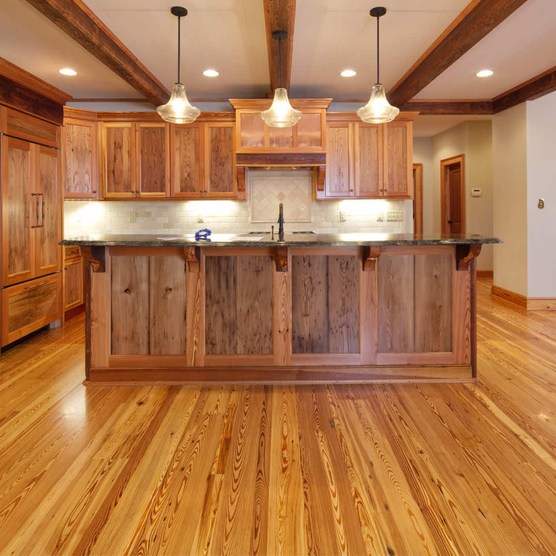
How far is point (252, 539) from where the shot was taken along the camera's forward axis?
1455mm

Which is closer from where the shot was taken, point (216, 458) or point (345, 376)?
point (216, 458)

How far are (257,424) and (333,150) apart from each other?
3632 millimetres

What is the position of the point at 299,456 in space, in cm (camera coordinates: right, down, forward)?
(10, 80, 197)

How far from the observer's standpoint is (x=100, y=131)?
5062 mm

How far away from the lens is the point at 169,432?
2229mm

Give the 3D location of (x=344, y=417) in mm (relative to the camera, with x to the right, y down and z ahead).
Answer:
(360, 757, 2391)

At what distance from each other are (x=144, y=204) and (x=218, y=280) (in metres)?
2.91

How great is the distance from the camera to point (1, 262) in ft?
11.6

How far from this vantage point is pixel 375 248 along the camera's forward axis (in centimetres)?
277

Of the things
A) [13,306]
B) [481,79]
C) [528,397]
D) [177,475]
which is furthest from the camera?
[481,79]

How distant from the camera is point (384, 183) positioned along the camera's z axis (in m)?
5.13

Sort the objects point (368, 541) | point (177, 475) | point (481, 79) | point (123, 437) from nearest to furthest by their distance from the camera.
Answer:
point (368, 541)
point (177, 475)
point (123, 437)
point (481, 79)

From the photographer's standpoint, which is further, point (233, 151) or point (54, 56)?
point (233, 151)

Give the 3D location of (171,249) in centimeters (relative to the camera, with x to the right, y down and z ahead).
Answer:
(-70, -19, 288)

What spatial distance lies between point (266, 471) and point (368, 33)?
335cm

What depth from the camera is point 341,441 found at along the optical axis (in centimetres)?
211

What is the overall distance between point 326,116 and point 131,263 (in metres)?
3.08

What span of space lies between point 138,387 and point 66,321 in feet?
7.78

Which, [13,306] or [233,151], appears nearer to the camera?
[13,306]

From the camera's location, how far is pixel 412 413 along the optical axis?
2.44m

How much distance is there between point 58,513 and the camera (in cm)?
158

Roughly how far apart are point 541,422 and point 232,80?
4126 millimetres
